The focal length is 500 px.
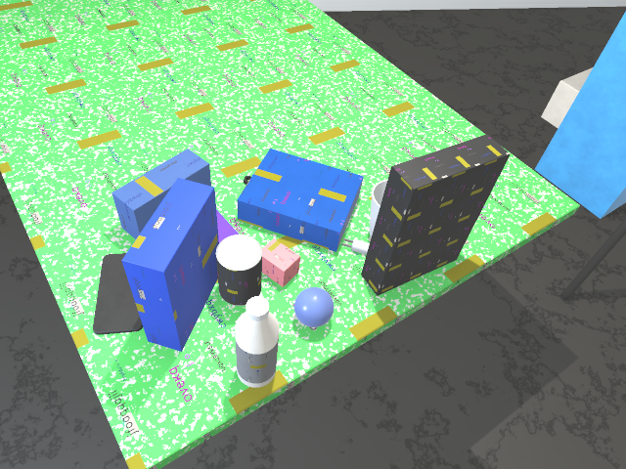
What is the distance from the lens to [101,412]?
1.340 m

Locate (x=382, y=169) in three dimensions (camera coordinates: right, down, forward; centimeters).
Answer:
(15.8, -14.7, 112.5)

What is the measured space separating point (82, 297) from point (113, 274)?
0.062m

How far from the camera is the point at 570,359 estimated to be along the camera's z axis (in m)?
1.585

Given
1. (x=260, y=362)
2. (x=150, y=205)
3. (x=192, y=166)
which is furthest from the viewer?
(x=192, y=166)

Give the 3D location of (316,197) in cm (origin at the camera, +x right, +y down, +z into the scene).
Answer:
(0.7, -7.1, 96.4)

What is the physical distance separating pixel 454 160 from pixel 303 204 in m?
0.312

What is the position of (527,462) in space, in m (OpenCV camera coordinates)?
(0.587, 0.624, 1.361)

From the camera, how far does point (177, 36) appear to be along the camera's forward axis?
1414 mm

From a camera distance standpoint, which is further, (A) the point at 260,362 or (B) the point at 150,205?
(B) the point at 150,205

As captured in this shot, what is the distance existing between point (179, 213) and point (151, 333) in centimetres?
20.9

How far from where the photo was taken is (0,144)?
1.062 m

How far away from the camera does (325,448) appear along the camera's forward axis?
133.4 cm

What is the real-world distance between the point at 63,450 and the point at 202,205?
94.7cm

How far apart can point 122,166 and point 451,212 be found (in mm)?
682

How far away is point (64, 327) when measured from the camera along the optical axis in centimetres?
149.1

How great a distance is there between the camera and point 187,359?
78.5 cm

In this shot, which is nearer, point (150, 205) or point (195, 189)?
point (195, 189)

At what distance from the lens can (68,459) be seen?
4.126 ft

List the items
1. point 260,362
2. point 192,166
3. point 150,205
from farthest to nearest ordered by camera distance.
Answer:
point 192,166 → point 150,205 → point 260,362

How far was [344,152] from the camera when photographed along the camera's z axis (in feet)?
3.773

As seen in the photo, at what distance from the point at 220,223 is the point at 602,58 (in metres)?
1.585

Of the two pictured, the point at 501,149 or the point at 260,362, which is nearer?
the point at 260,362
